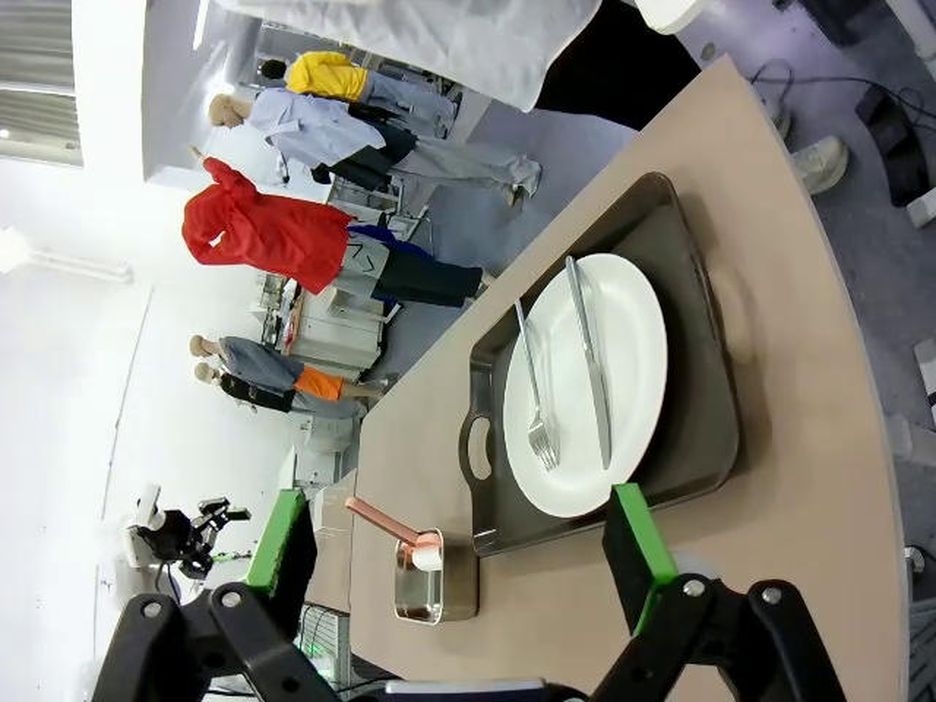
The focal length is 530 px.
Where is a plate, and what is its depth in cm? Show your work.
Pixel: (625, 315)
Edge pixels: (556, 516), (614, 254)
Apparent span = √((614 − 556)² + (516 − 254)²) = 268 px
Actual span ≈ 25.6 cm
Distance = focal length × actual span / apparent span = 530 × 25.6 / 268 = 50.6 cm
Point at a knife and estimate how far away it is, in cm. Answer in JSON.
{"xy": [600, 395], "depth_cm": 47.5}
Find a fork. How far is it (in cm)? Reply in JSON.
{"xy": [537, 435], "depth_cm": 54.4}
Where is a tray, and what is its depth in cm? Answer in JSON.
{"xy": [691, 457], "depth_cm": 37.8}
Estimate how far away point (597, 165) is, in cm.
212.6
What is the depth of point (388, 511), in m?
1.025
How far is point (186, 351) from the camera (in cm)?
495.5
